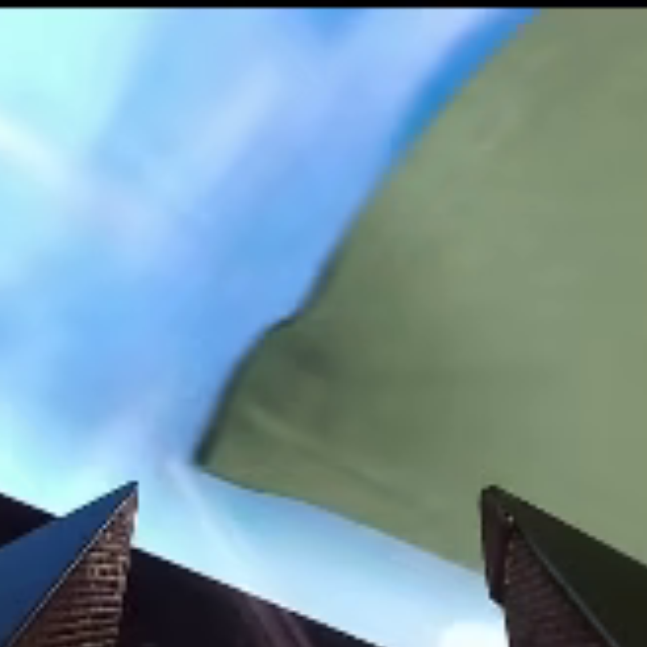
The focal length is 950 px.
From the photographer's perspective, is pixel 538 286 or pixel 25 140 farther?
pixel 538 286

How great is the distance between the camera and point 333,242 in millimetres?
223

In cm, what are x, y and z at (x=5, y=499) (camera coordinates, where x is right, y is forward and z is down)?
(-7.2, 21.1, 4.0)

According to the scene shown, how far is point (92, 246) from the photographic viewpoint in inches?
7.77

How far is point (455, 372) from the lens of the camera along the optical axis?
9.95 inches

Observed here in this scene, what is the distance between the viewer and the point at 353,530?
0.260 m

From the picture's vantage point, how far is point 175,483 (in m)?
0.229

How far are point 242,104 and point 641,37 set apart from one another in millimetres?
104

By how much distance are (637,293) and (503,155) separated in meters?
0.066

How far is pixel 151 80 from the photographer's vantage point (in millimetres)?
189

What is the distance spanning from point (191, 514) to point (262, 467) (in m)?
0.021

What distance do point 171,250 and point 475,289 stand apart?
0.082 meters

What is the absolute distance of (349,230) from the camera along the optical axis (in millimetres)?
223

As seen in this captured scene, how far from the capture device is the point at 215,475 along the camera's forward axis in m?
0.233

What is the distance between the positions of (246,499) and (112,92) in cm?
10.7

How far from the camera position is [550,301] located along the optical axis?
25.7 cm

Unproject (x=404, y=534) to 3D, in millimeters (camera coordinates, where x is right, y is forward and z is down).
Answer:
(23, 269, 60)

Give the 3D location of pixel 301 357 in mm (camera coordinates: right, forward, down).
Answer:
(-5, 230, 8)

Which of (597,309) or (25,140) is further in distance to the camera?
(597,309)

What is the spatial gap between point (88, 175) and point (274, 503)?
100 mm
